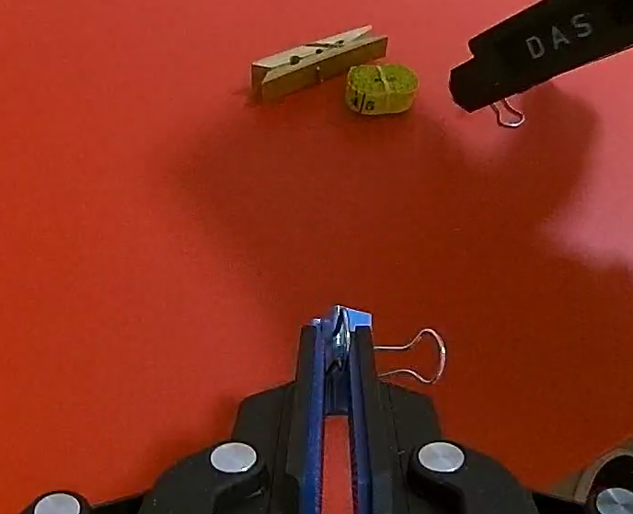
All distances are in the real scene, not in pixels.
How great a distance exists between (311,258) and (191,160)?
6.1 cm

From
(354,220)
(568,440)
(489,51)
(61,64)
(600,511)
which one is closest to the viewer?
(600,511)

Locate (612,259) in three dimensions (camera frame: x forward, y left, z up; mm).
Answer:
(206, -118, -3)

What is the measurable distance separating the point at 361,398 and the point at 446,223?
122mm

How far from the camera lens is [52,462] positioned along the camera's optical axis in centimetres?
15.8

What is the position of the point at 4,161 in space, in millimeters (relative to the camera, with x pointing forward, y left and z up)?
(206, 129, 37)

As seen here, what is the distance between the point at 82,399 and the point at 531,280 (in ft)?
0.532

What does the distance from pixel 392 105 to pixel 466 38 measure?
0.228 ft

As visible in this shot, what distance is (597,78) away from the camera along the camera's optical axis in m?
0.252

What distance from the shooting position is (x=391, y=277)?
19.6cm

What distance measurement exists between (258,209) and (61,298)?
0.078m

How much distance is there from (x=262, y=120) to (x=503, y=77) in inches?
4.19

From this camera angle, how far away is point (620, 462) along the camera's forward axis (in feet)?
1.952

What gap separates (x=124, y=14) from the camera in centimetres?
24.9

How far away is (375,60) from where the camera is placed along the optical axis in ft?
0.798

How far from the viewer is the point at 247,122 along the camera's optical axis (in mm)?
222

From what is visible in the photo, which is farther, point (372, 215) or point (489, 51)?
point (372, 215)

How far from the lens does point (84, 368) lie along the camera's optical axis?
6.83 inches

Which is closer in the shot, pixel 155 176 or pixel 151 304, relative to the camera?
pixel 151 304

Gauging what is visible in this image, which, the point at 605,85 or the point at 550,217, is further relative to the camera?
the point at 605,85

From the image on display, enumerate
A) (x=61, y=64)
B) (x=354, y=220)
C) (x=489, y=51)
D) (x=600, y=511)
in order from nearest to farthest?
(x=600, y=511)
(x=489, y=51)
(x=354, y=220)
(x=61, y=64)

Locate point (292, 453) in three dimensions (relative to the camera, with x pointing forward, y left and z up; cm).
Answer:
(8.4, 0.4, -3.0)

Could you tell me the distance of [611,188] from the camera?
0.222 m
